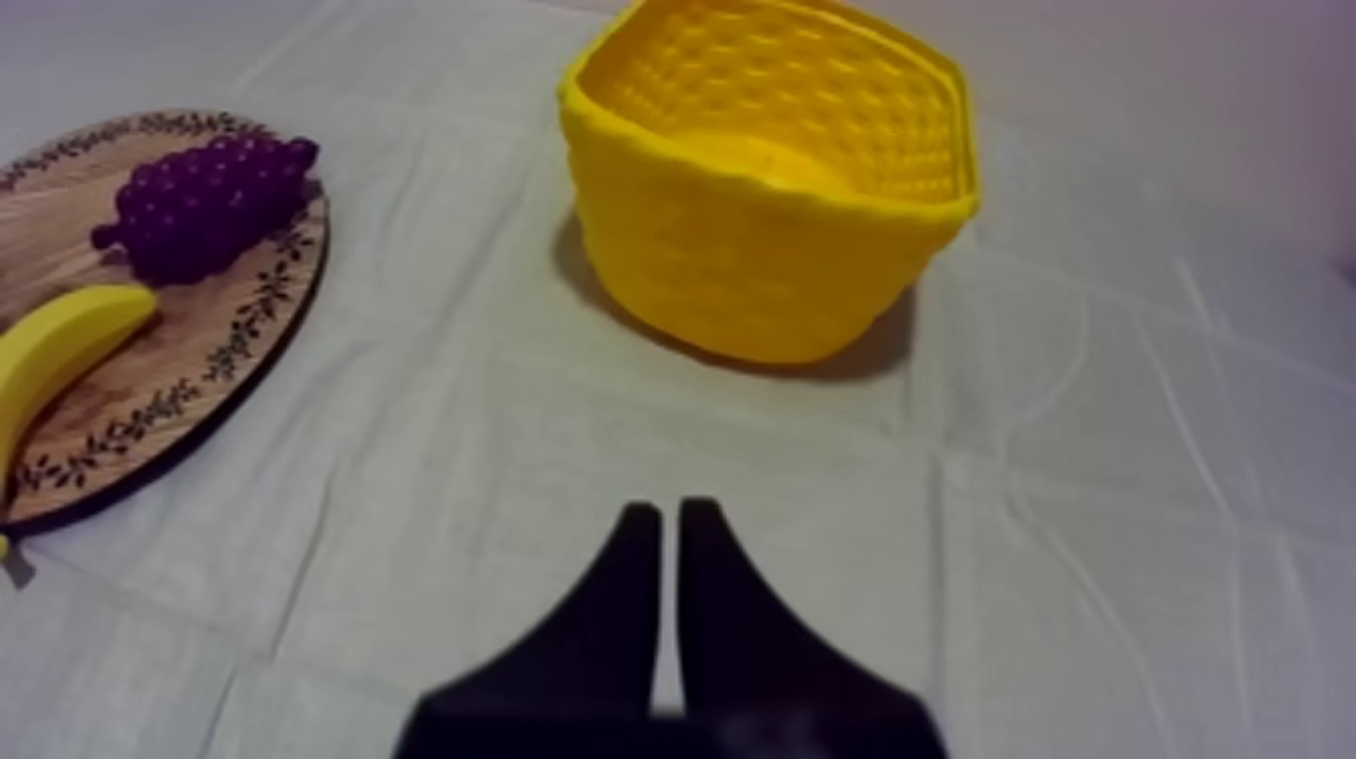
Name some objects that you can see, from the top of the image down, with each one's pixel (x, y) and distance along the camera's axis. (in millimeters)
1. yellow basket: [757, 180]; 269 mm
2. purple grape bunch: [184, 217]; 304 mm
3. yellow banana: [65, 338]; 258 mm
4. round wooden board: [208, 344]; 297 mm

